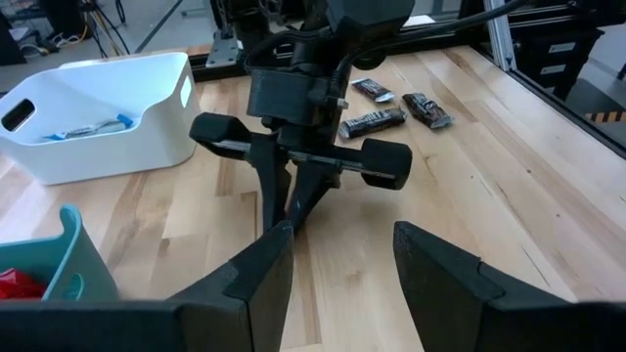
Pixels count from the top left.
In a left-to-right mirrored copy of this picture, which half holds the dark candy bar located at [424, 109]: left or right?
Answer:
left
As the camera sees it, are both 'the gripper isn't left of the dark candy bar' and 'the dark candy bar isn't right of the gripper' true?
Answer:
no
